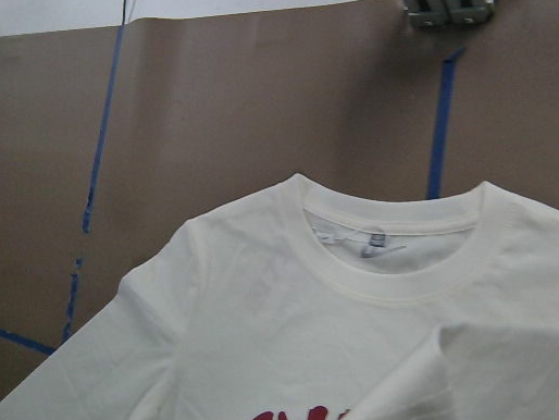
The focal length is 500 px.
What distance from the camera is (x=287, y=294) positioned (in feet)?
1.486

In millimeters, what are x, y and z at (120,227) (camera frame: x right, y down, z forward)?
(-176, 20, 560)

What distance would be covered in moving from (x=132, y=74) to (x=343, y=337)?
1.256ft

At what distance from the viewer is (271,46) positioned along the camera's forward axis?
1.630 feet

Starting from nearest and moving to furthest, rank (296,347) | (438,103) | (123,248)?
1. (438,103)
2. (296,347)
3. (123,248)

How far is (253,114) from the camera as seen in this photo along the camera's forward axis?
49.6 cm

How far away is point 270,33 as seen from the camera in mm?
500

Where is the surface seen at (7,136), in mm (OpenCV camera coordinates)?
(-366, -99, 680)

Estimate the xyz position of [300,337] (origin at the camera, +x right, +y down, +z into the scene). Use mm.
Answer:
(19, 112, 441)

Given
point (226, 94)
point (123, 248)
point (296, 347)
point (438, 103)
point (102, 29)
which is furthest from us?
point (102, 29)

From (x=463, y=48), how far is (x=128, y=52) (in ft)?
1.247

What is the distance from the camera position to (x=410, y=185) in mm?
414

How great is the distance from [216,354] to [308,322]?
10.0cm

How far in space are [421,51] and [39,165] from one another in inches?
18.97

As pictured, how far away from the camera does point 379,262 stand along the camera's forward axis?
418mm

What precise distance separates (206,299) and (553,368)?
0.300 meters

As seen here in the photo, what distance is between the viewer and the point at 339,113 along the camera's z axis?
0.453 metres

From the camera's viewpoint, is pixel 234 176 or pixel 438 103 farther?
pixel 234 176

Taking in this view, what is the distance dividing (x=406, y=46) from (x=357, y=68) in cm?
4.6

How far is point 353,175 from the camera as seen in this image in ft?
1.440

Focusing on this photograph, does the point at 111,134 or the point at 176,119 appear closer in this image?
the point at 176,119

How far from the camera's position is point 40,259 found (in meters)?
0.614

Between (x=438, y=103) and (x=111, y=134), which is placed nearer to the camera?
(x=438, y=103)
